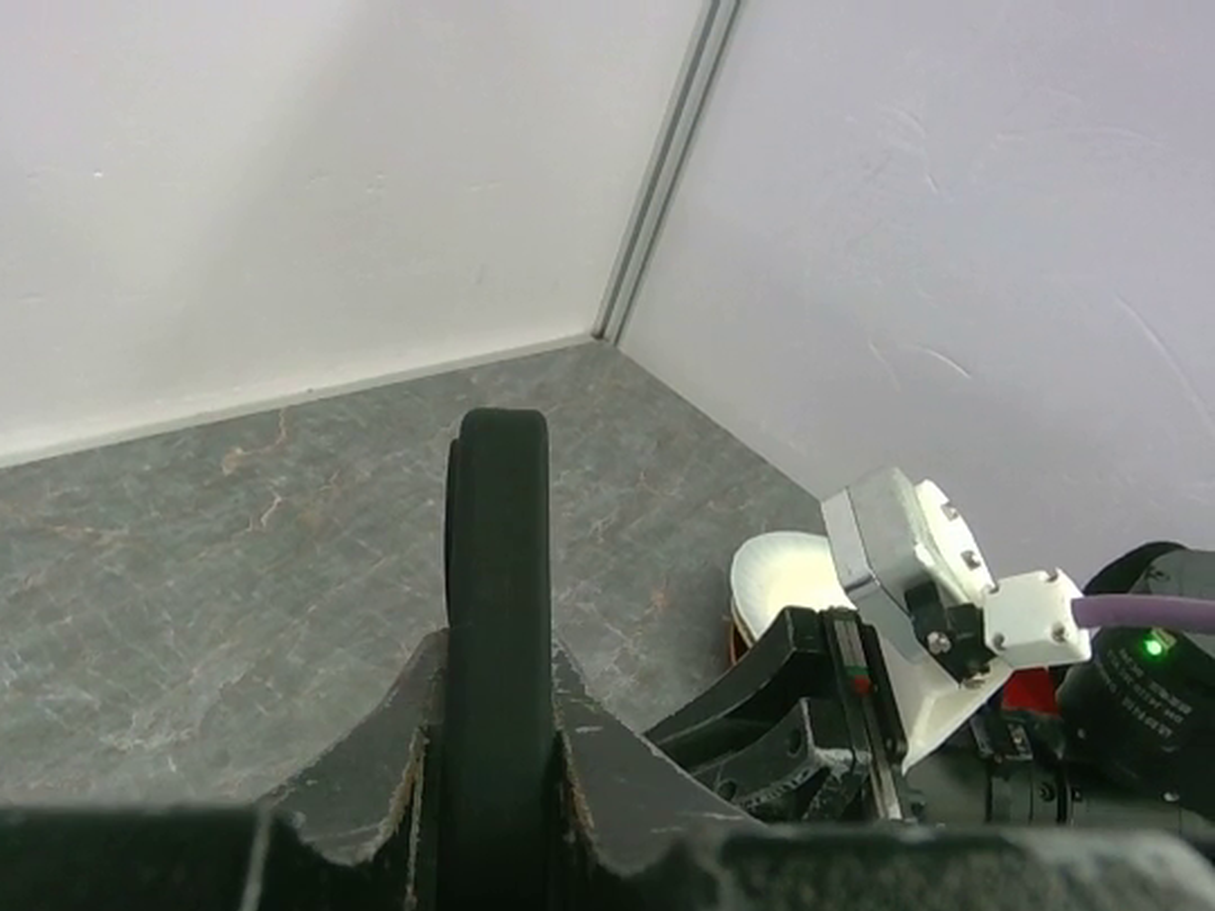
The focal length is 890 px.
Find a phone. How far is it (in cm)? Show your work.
Location: (498, 585)
Opposite edges: (444, 711), (552, 711)
Apparent size = 552 - 444 = 108 px
Physical size ≈ 1.2 cm
Depth = focal length × physical size / apparent size = 890 × 1.2 / 108 = 9.9 cm
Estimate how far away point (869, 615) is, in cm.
23.5
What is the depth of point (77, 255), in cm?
61.5
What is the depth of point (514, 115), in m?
0.79
